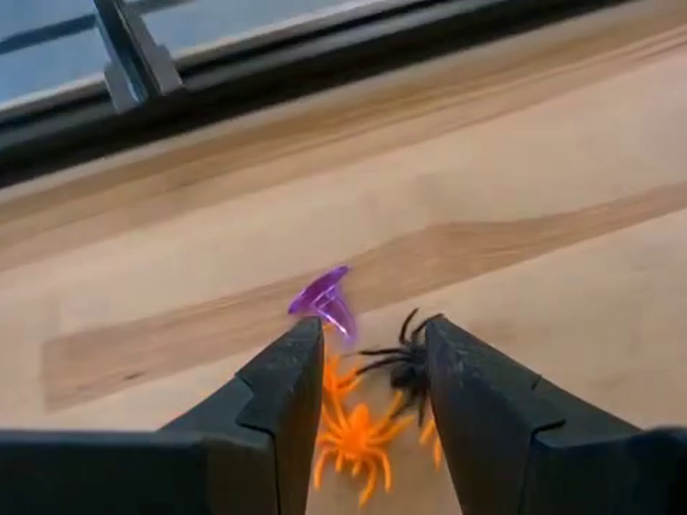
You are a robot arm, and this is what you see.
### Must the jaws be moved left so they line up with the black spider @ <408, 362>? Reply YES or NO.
NO.

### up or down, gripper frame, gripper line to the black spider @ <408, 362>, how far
Down 2.5 cm.

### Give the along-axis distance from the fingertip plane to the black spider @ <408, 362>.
Approx. 3.1 cm.

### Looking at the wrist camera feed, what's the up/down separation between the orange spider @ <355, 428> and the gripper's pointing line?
Down 3.9 cm.

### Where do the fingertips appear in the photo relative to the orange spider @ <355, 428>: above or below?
Above.

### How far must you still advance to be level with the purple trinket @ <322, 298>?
Approx. 4.6 cm.

